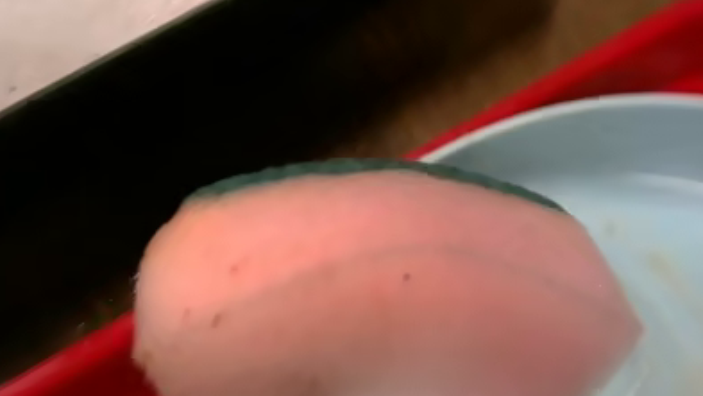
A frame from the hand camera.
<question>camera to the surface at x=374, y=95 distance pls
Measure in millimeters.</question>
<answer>~127 millimeters</answer>
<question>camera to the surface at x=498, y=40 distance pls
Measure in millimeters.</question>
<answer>~136 millimeters</answer>
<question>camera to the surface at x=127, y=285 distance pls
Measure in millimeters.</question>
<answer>~110 millimeters</answer>
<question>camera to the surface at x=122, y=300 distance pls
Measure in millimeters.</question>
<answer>~110 millimeters</answer>
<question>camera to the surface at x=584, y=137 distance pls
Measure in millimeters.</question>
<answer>~111 millimeters</answer>
